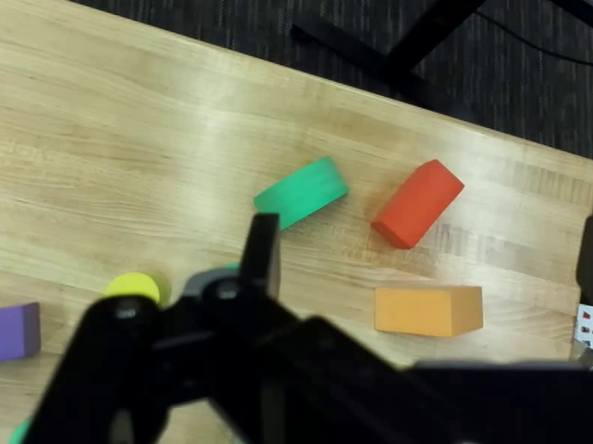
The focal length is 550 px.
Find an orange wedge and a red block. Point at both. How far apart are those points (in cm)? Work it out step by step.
Orange wedge: at (427, 311), depth ≈ 46.1 cm
Red block: at (419, 205), depth ≈ 46.9 cm
Offset in the image plane ≈ 8.9 cm
Depth offset = 46.9 - 46.1 = 0.8 cm
Distance = √(offset in the image plane² + depth offset²) = √(8.9² + 0.8²) = 8.9 cm
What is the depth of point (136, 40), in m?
0.484
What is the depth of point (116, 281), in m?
0.388
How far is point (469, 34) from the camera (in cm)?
164.8
